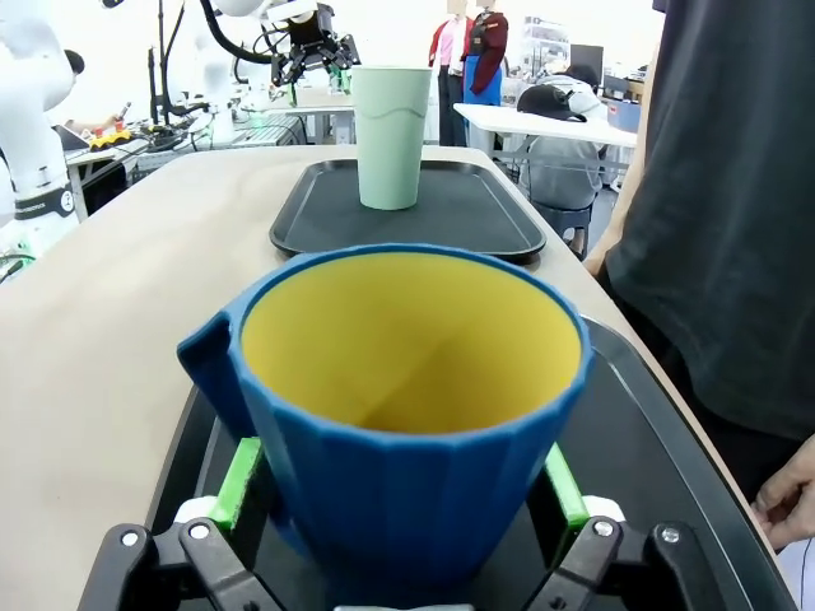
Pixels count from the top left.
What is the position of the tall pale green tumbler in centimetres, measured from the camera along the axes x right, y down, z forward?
(-2.0, -22.4, 43.4)
